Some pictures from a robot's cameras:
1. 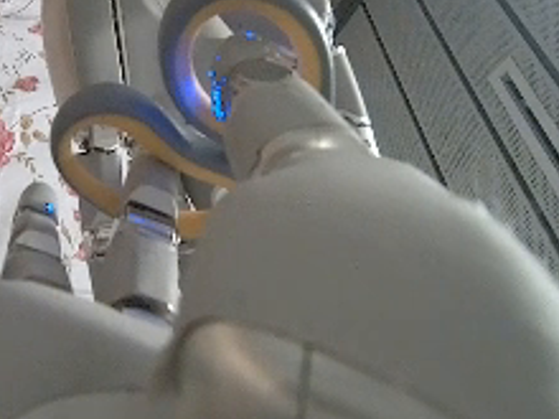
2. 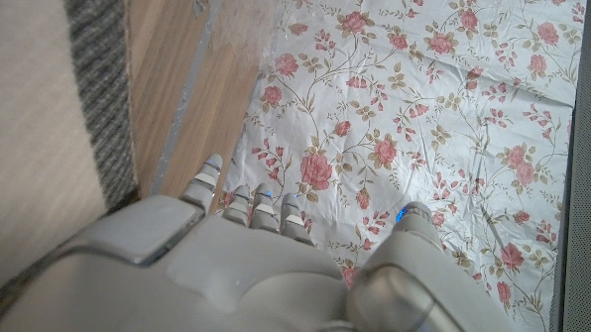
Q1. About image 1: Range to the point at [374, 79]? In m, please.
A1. 2.22

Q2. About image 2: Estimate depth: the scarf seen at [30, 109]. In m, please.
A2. 0.09

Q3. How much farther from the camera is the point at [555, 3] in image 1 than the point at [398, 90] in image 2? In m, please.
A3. 1.09

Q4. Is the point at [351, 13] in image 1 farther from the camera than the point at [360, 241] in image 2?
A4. yes

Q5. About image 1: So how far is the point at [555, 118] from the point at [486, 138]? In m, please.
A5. 0.18

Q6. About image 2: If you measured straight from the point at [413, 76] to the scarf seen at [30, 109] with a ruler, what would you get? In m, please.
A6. 0.70

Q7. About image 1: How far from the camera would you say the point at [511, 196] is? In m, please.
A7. 1.68

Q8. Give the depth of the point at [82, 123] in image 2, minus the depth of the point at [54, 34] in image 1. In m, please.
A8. -0.11

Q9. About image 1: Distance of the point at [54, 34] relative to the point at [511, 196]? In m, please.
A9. 1.60

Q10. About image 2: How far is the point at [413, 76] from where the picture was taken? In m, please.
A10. 0.61

